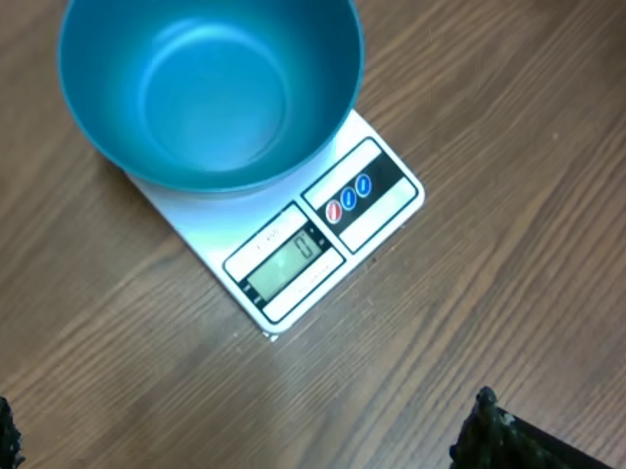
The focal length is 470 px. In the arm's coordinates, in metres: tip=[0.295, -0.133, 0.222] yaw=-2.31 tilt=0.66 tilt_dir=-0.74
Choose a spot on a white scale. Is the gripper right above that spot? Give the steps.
White scale: pixel (280, 237)
Spot straight below the gripper: (243, 375)
Gap right in the image: about 0.024 m
Gap up in the image: about 0.092 m
Image right, in the arm's axes = (cos(yaw), sin(yaw)) = (cos(-2.31), sin(-2.31)) = (-0.674, -0.739)
Image up, in the arm's axes = (-sin(yaw), cos(yaw)) = (0.739, -0.674)
Move = gap right * image right + gap up * image up = 0.024 * (-0.674, -0.739) + 0.092 * (0.739, -0.674) = (0.052, -0.080) m
Target = tip + move = (0.295, -0.133) + (0.052, -0.080) = (0.347, -0.213) m
Distance to move = sqrt(0.052^2 + (-0.080)^2) = 0.095 m
Lined up (within 0.02 m)? 0.095 >= 0.02, so no
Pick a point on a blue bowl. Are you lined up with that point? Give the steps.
Blue bowl: pixel (210, 83)
Spot straight below the gripper: (243, 375)
Gap right in the image: about -0.025 m
Gap up in the image: about 0.194 m
Image right, in the arm's axes = (cos(yaw), sin(yaw)) = (cos(-2.31), sin(-2.31)) = (-0.674, -0.739)
Image up, in the arm's axes = (-sin(yaw), cos(yaw)) = (0.739, -0.674)
Move = gap right * image right + gap up * image up = -0.025 * (-0.674, -0.739) + 0.194 * (0.739, -0.674) = (0.160, -0.112) m
Target = tip + move = (0.295, -0.133) + (0.160, -0.112) = (0.455, -0.245) m
Distance to move = sqrt(0.160^2 + (-0.112)^2) = 0.195 m
Lined up (within 0.02 m)? 0.195 >= 0.02, so no
